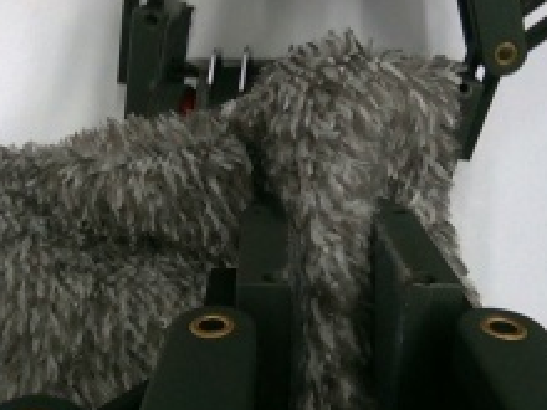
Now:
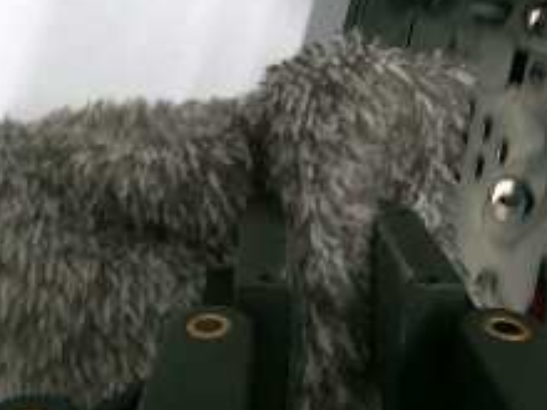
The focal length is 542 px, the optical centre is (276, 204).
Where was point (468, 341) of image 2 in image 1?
on the gripper
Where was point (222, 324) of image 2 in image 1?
on the gripper
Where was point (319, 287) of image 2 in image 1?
moved
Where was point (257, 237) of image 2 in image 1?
on the gripper
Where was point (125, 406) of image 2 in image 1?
on the gripper
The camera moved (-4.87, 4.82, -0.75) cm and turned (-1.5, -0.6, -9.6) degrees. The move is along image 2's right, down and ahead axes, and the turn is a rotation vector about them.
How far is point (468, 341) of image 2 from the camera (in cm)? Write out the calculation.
Same point in image 1: it moves with the camera, so can't triangulate
Depth by eye ~ 6.8 cm
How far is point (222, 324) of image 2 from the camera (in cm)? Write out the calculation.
Same point in image 1: it moves with the camera, so can't triangulate
Depth by eye ~ 7.2 cm
